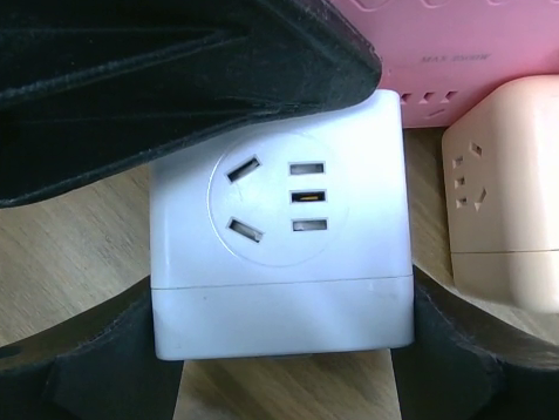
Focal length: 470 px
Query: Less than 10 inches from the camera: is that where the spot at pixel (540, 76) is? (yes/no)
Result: yes
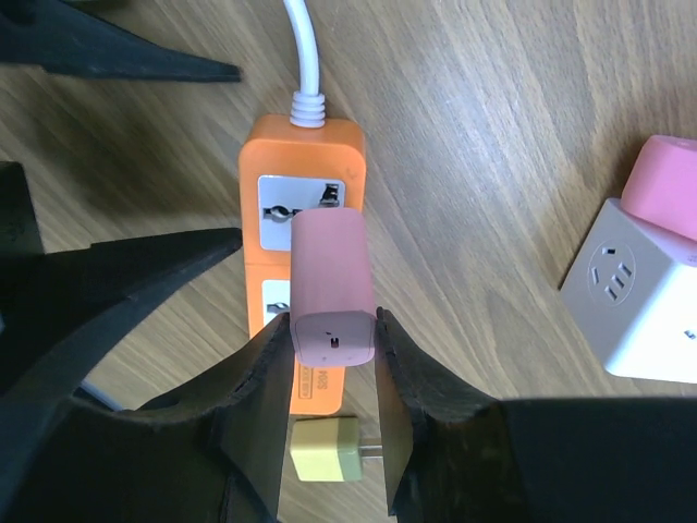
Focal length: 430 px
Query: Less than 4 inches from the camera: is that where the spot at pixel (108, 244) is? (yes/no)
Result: no
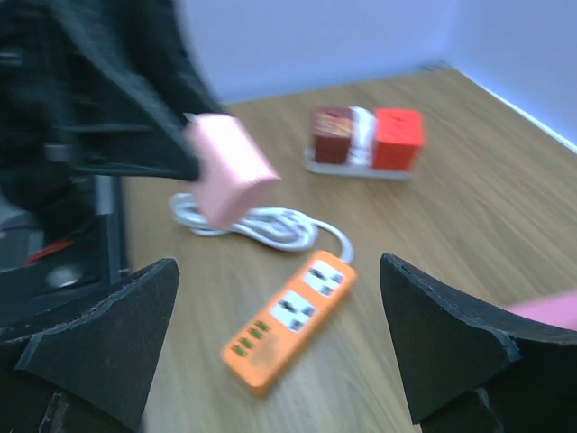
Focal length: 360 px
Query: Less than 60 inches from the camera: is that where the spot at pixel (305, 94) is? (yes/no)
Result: yes
